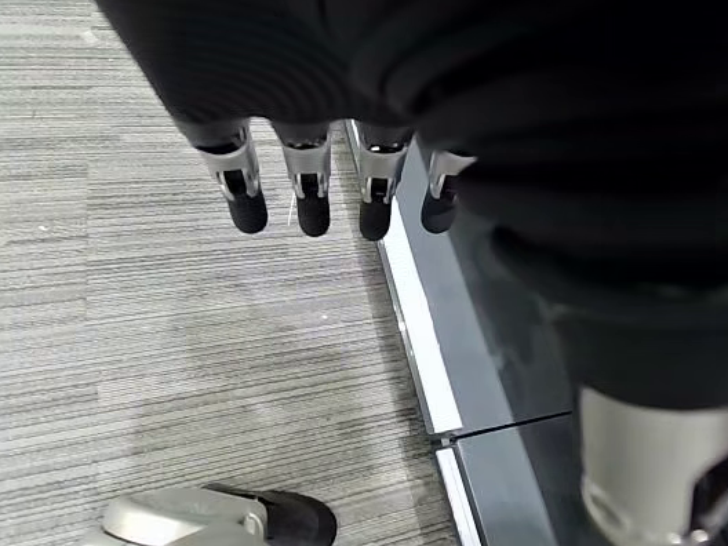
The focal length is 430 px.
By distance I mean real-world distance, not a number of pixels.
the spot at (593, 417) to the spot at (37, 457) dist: 25.7 in.
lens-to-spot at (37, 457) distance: 20.8 in.
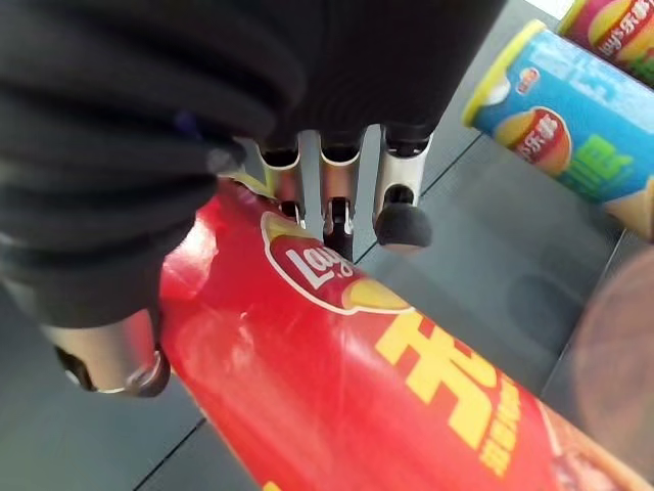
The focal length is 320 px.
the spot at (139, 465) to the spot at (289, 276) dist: 10.9 in.
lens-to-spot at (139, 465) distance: 10.5 in.
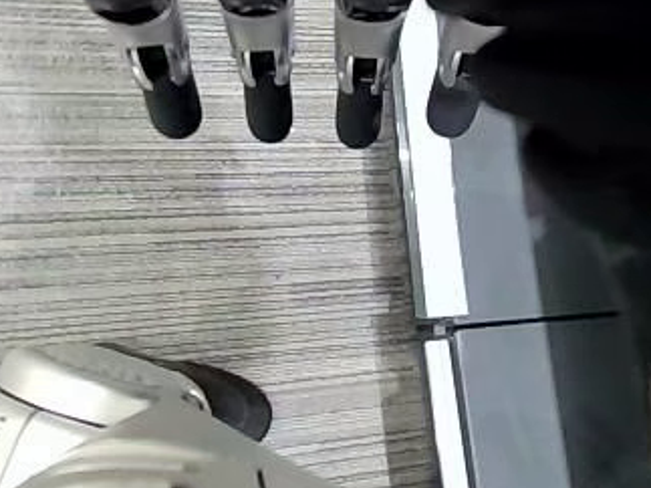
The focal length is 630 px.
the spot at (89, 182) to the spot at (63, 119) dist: 2.5 in.
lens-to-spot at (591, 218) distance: 3.0 in.
